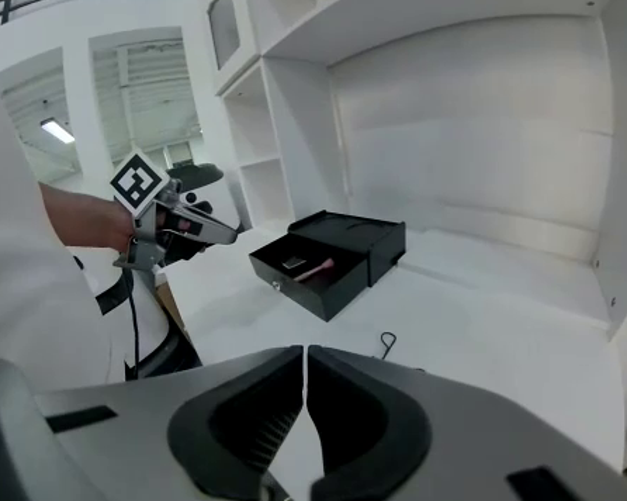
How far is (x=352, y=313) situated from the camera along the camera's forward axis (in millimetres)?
330

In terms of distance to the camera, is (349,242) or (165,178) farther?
(349,242)

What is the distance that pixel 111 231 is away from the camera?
22.8cm

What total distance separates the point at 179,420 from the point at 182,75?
3602 mm

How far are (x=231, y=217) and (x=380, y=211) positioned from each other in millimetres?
834

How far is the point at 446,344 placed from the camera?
24.3 cm

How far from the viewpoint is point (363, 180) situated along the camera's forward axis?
0.64 m

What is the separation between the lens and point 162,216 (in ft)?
0.83

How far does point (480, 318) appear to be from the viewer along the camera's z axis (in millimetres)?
262

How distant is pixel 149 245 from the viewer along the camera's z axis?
25.4cm

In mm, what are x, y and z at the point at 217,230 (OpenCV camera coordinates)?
(-140, -30, 294)

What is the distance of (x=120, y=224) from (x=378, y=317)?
394 millimetres

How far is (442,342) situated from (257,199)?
2.381 ft

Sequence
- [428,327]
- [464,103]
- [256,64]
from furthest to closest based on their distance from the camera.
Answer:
[256,64], [464,103], [428,327]

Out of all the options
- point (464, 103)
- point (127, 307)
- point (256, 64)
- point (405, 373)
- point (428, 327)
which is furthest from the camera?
point (127, 307)

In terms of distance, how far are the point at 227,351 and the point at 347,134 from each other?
0.65 meters

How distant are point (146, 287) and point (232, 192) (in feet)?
2.52

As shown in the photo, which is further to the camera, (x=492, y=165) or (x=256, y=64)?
(x=256, y=64)

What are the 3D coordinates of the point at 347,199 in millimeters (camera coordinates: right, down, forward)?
(117, -174, 705)

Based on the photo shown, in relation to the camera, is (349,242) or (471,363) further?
(349,242)

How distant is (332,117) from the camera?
58.0 cm

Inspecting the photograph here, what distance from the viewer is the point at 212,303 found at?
0.41 meters

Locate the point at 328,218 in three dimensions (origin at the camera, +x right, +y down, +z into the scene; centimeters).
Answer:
(3.9, -8.3, 55.3)
